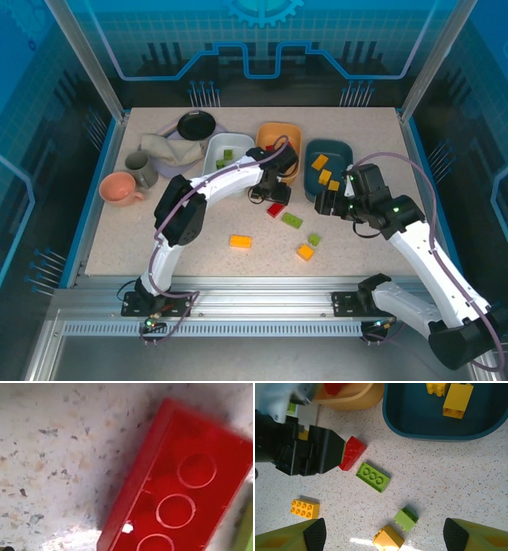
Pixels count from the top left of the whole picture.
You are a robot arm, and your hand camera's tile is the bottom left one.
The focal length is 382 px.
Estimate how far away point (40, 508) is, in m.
0.146
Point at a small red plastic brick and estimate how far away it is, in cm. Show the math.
Position in the image: (178, 498)
Endpoints: (124, 482), (217, 526)
Apparent span = √((217 − 124)² + (526 − 482)²) = 103 px
Real span ≈ 3.6 cm
Depth = focal length × real span / apparent span = 382 × 3.6 / 103 = 13.4 cm
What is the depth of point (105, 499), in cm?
14.7
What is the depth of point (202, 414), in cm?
14.0
